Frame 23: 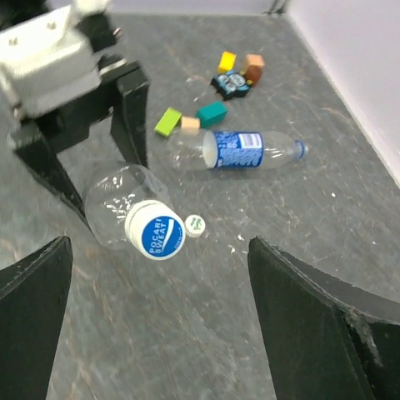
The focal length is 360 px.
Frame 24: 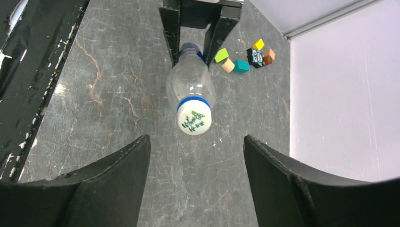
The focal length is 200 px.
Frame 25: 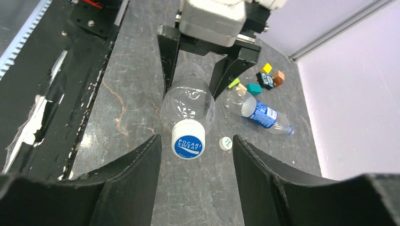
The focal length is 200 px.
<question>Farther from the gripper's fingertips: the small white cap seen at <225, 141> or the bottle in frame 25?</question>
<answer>The small white cap.</answer>
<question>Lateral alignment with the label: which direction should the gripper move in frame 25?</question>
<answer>Right.</answer>
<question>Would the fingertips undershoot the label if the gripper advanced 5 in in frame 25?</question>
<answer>Yes.</answer>
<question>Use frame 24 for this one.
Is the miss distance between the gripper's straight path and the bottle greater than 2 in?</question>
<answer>No.</answer>
